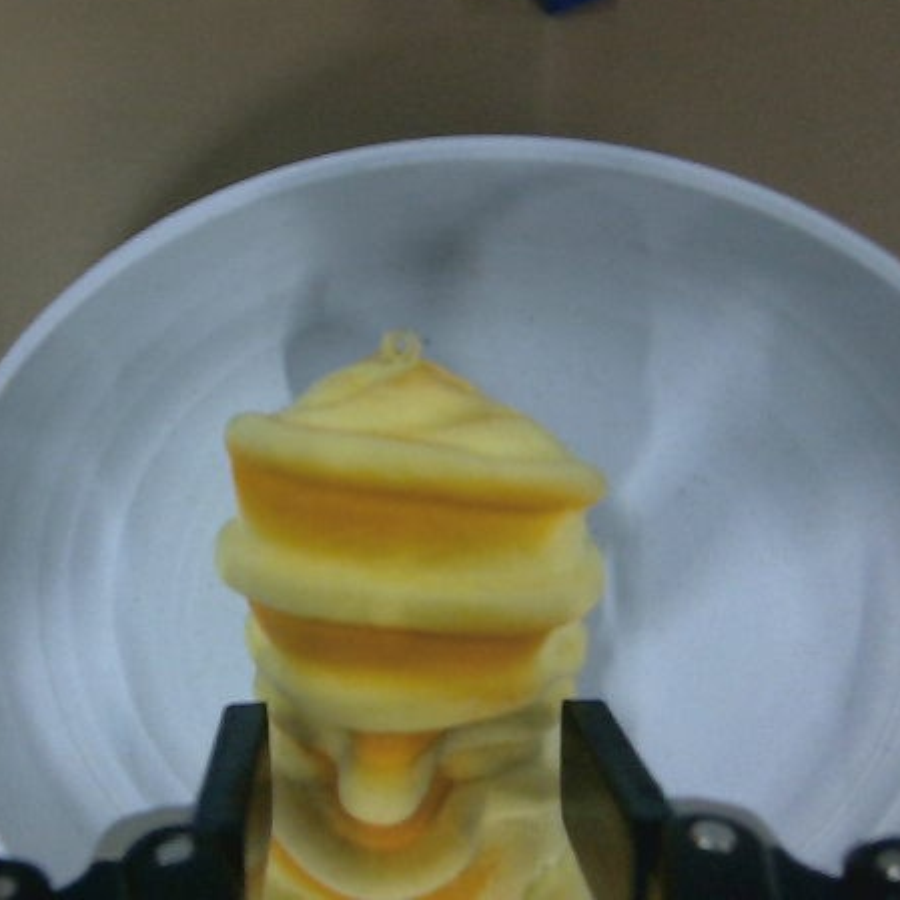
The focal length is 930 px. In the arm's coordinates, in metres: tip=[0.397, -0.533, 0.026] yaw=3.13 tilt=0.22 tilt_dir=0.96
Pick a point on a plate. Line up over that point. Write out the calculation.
Plate: pixel (770, 389)
Going straight down, the gripper lands at: (413, 754)
Gap right in the image ~ 0.059 m
Gap up in the image ~ 0.059 m
Image right, in the arm's axes = (cos(yaw), sin(yaw)) = (cos(3.13), sin(3.13)) = (-1.000, 0.012)
Image up, in the arm's axes = (-sin(yaw), cos(yaw)) = (-0.012, -1.000)
Move = gap right * image right + gap up * image up = 0.059 * (-1.000, 0.012) + 0.059 * (-0.012, -1.000) = (-0.060, -0.058) m
New position = tip + move = (0.397, -0.533) + (-0.060, -0.058) = (0.337, -0.591) m
Length of the move = sqrt((-0.060)**2 + (-0.058)**2) = 0.083 m
Lined up before the move (within 0.02 m)? 0.083 >= 0.02, so no
